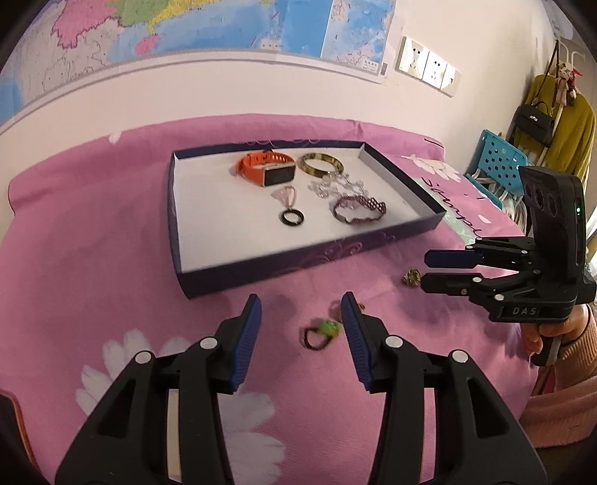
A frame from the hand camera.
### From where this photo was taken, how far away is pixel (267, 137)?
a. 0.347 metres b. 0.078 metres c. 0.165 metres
a. 0.347 metres

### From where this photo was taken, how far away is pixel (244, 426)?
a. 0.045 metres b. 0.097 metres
b. 0.097 metres

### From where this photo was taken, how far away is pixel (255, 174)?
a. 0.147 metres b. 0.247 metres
b. 0.247 metres

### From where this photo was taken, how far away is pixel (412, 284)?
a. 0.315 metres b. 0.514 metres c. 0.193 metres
c. 0.193 metres

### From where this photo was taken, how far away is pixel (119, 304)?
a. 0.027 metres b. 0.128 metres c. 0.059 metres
b. 0.128 metres

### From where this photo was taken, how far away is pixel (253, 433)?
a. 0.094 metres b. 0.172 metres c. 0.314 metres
a. 0.094 metres

